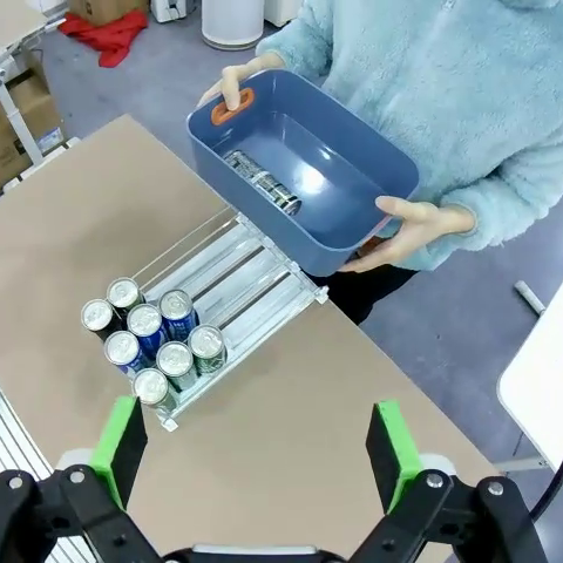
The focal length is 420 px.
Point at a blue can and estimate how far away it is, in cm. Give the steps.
Location: (175, 304)
Edge pixels: (164, 321), (193, 309)
Apparent span = sqrt((193 - 164)^2 + (321 - 309)^2) = 31 px
Physical span ≈ 4.8 cm
Distance = focal length * physical span / apparent span = 420 * 4.8 / 31 = 65.0 cm
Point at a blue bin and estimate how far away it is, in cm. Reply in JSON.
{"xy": [318, 149], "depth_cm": 60.9}
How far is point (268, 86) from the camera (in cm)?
57.6
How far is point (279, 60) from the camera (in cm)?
62.7
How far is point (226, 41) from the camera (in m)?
2.268
